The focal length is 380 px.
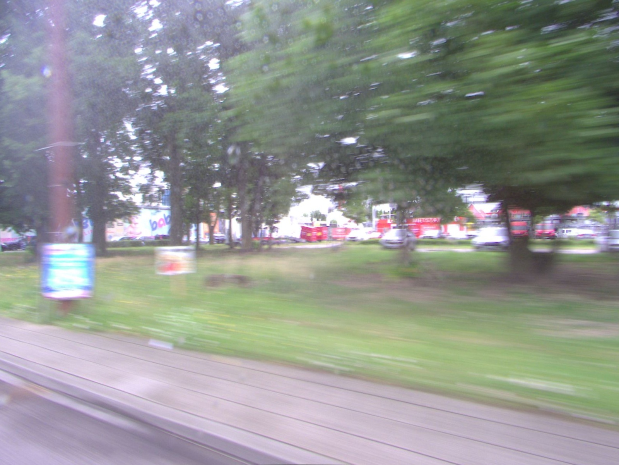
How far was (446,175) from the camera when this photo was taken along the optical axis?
720cm

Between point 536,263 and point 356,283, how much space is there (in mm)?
5727

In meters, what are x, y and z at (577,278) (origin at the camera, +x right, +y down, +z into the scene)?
(8.15, 1.36, 11.76)

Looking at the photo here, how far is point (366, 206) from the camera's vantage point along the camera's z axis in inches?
235

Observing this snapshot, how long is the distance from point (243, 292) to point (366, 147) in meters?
4.38

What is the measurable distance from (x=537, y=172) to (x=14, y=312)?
9.11 m

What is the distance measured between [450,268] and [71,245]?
1216 cm

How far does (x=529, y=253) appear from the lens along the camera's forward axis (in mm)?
9851

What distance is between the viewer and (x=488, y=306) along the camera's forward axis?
732cm

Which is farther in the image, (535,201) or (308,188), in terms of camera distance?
(535,201)

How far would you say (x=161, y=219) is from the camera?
244 ft

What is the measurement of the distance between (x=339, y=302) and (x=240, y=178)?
17.9m

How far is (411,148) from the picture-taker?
6.04m

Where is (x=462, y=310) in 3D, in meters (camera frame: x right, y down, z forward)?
(2.83, 1.39, 7.09)

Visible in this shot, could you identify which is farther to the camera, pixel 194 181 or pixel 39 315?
pixel 194 181

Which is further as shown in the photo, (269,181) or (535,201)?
(269,181)

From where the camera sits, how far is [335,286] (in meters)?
9.30

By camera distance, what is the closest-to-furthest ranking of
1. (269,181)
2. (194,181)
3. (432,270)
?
(432,270)
(269,181)
(194,181)

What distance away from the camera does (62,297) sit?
608 cm

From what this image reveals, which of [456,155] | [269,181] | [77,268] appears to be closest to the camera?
[77,268]

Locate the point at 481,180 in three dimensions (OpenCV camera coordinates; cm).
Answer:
(284, -82, 636)

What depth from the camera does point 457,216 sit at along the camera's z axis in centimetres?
669

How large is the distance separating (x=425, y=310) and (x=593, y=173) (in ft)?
10.8
